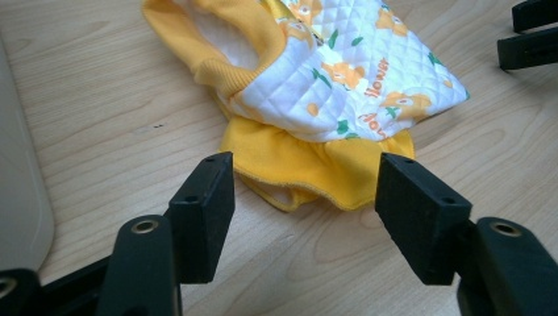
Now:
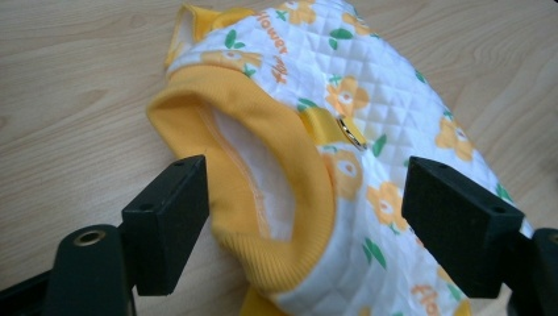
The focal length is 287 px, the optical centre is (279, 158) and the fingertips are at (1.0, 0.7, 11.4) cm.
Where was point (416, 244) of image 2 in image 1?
[364, 95]
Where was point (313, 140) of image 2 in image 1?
[271, 15]
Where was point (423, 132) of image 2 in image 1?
[365, 19]
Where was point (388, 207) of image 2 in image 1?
[341, 75]
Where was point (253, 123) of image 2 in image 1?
[224, 11]
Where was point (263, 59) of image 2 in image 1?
out of view
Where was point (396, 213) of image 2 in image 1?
[348, 80]
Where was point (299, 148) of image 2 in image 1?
[260, 19]
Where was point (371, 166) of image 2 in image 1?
[328, 54]
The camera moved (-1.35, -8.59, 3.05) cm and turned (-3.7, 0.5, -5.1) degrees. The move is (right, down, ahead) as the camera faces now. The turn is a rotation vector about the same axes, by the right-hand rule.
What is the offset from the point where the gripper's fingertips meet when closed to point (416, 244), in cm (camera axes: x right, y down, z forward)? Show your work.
Match in image 1: (364, 95)
Lens distortion: small
With the camera's turn undone = (364, 95) rotated by (3.7, -0.5, 5.1) degrees = (369, 83)
Parallax in y = 83 - 244 = -161 px
Pixels from centre = 83 - 158 = -75 px
Depth = (focal length * move down - pixels from centre * move ahead) / parallax = (287 * (-8.59) - (-75) * 3.05) / (-161) = (-2465.33 - (-228.75)) / (-161) = -2236.58 / (-161) = 13.9 cm
Right of the camera = (x - centre x) * depth / focal length = (416 - 279) * 13.9 / 287 = 6.6 cm
Down from the camera = (y - centre y) * depth / focal length = (244 - 158) * 13.9 / 287 = 4.2 cm
From the fingertips = (right, down, depth) - fingertips = (6.6, 4.2, 13.9) - (1.0, 0.7, 11.4) = (5.6, 3.5, 2.5) cm
Between the fingers? no
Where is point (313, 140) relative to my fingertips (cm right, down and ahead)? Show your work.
Match in image 1: (271, 15)
Lens distortion: small
With the camera's turn undone = (271, 15) rotated by (3.7, -0.5, 5.1) degrees = (282, -9)
Parallax in y = -9 - 140 = -149 px
Pixels from centre = -9 - 158 = -167 px
Depth = (focal length * move down - pixels from centre * move ahead) / parallax = (287 * (-8.59) - (-167) * 3.05) / (-149) = (-2465.33 - (-509.35)) / (-149) = -1955.98 / (-149) = 13.1 cm
Right of the camera = (x - centre x) * depth / focal length = (313 - 279) * 13.1 / 287 = 1.6 cm
Down from the camera = (y - centre y) * depth / focal length = (140 - 158) * 13.1 / 287 = -0.8 cm
From the fingertips = (right, down, depth) - fingertips = (1.6, -0.8, 13.1) - (1.0, 0.7, 11.4) = (0.6, -1.5, 1.7) cm
Between the fingers? no
